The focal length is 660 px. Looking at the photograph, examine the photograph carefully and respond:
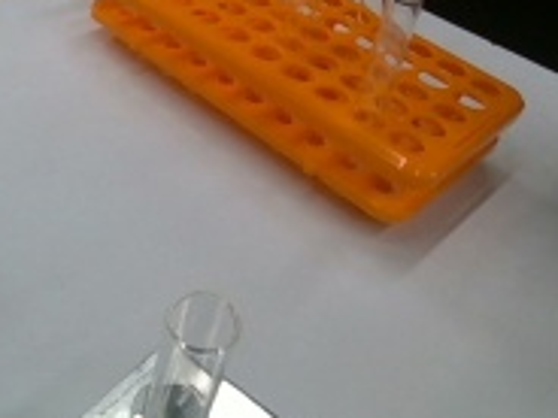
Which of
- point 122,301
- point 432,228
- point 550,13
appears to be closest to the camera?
point 122,301

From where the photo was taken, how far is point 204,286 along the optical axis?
285 millimetres

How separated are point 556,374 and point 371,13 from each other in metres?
0.233

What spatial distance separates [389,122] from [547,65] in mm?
845

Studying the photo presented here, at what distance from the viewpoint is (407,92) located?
36.4 cm

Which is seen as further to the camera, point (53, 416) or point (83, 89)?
point (83, 89)

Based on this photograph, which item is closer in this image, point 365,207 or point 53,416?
point 53,416

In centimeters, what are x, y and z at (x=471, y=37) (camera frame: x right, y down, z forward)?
(15.4, -13.9, 54.4)

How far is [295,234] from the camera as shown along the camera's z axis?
12.72 inches

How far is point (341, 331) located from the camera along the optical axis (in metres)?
0.285

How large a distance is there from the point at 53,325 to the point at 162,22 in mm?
189

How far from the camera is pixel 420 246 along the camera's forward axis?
338 millimetres

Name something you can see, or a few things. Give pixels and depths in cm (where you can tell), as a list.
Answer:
- orange rack (304, 62): 35.1 cm
- clear glass tube (186, 386)

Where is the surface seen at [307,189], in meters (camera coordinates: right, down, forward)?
(0.014, -0.011, 0.351)

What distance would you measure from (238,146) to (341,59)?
0.074 metres

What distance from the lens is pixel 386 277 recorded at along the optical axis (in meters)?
0.317

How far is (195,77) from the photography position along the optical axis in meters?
0.367

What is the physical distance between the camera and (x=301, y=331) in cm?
28.0
